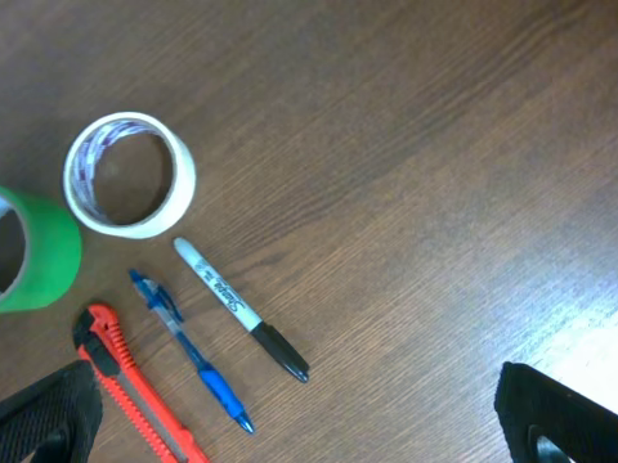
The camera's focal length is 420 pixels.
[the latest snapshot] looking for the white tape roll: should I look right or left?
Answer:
left
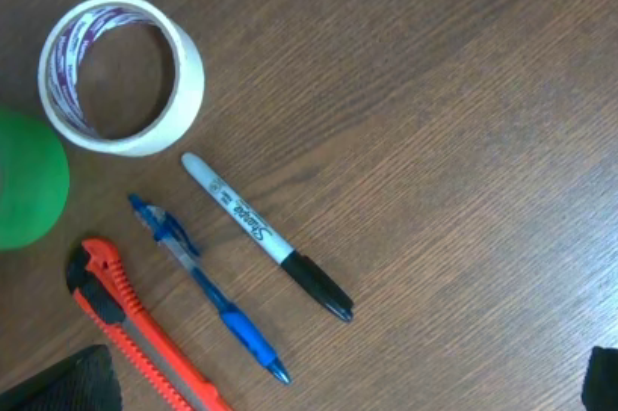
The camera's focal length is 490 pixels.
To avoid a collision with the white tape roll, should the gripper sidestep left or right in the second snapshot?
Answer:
right
